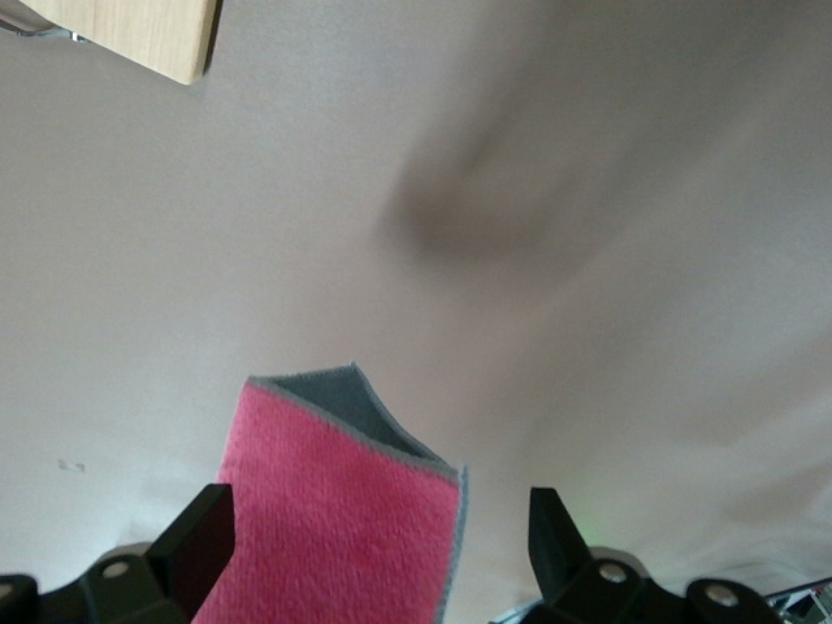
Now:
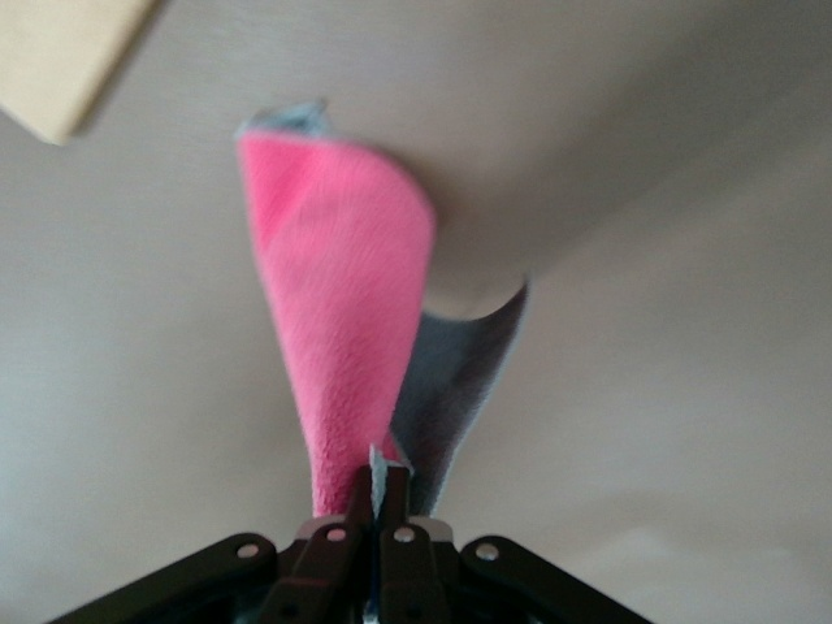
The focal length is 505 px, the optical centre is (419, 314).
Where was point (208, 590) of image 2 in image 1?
on the gripper
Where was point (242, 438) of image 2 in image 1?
[433, 347]
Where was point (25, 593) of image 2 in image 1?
hidden
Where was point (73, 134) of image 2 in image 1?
[206, 69]
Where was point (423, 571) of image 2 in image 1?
on the gripper
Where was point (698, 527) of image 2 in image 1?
out of view
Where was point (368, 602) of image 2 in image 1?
on the gripper
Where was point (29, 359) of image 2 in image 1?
[226, 322]
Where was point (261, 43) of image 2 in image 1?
out of view
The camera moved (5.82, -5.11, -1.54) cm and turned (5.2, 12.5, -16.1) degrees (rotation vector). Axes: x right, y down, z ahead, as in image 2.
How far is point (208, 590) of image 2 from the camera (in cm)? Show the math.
Same point in image 1: it moves with the camera, so can't triangulate
Depth ≈ 9.7 cm
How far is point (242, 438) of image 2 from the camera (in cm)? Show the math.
Same point in image 1: (433, 347)
Lens distortion: small
With the camera's turn undone = (433, 347) rotated by (-5.2, -12.5, 16.1) degrees = (306, 381)
Disparity in x = 306 - 242 = 64 px
Pixels from centre = 306 - 419 = -113 px
Depth = (focal length * move right - pixels from centre * move ahead) / disparity = (505 * 5.82 - (-113) * (-1.54)) / 64 = (2939.1 - 174.02) / 64 = 2765.08 / 64 = 43.2 cm
